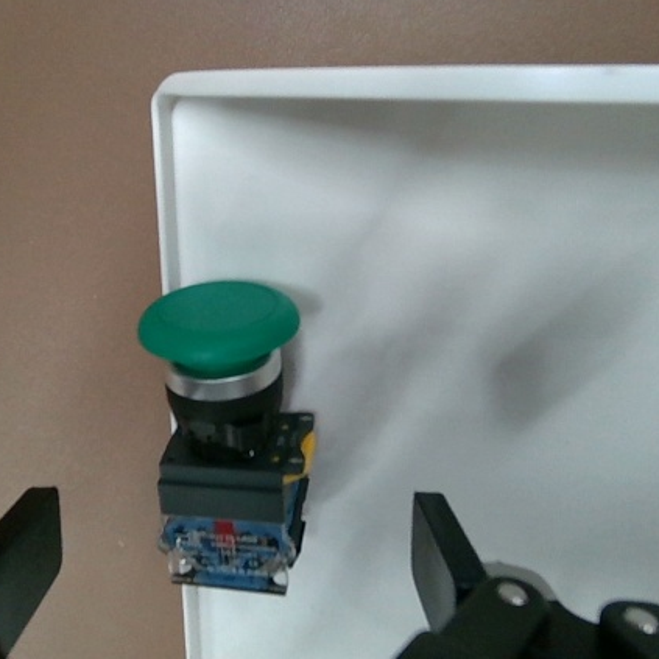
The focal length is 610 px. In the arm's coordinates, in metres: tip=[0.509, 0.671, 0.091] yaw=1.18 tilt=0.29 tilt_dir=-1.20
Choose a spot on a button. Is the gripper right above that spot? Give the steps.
Button: pixel (226, 438)
Where the gripper would land: (241, 506)
Gap right in the image ≈ -0.001 m
Gap up in the image ≈ 0.026 m
Image right, in the arm's axes = (cos(yaw), sin(yaw)) = (cos(1.18), sin(1.18)) = (0.381, 0.925)
Image up, in the arm's axes = (-sin(yaw), cos(yaw)) = (-0.925, 0.381)
Move = gap right · image right + gap up · image up = -0.001 · (0.381, 0.925) + 0.026 · (-0.925, 0.381) = (-0.024, 0.009) m
New position = tip + move = (0.509, 0.671) + (-0.024, 0.009) = (0.485, 0.680) m
Distance to move = √((-0.024)² + 0.009²) = 0.026 m
Lined up (within 0.02 m)? 0.026 ≥ 0.02, so no
